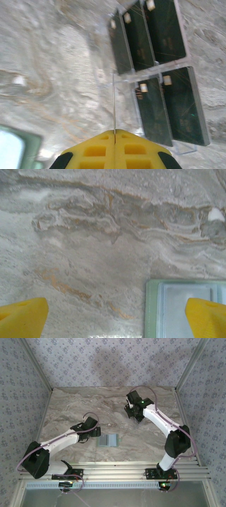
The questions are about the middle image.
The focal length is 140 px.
Camera view: the card holder located at (152, 310) left or right of the gripper?
[A] right
[B] left
=> A
fingertips to the card holder located at (152, 310), forward component along the tool axis only?
[A] 7.1 centimetres
[B] 4.8 centimetres
=> B
Quick one: in the hand's frame, is the card holder located at (152, 310) up or down from the tool line, and how far?
[A] up 5.7 centimetres
[B] down 5.7 centimetres
=> B
